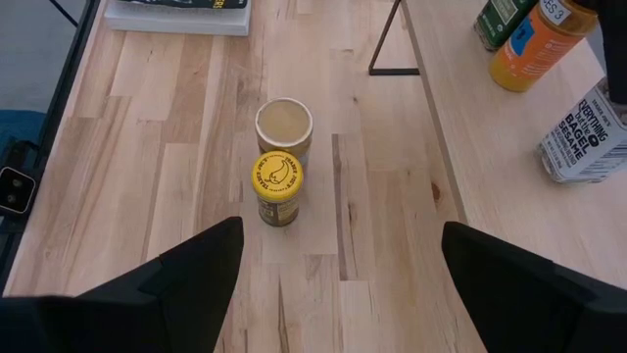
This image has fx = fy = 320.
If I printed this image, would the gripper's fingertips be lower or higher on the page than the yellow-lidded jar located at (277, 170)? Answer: lower
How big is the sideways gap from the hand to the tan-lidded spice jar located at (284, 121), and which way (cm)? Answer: left 4.2 cm
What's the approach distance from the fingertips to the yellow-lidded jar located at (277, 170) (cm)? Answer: 18.6 cm
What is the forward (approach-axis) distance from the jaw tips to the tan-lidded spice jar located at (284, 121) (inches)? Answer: 8.8 in
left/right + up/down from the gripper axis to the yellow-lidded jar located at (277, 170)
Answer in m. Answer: left 0.046 m / down 0.040 m
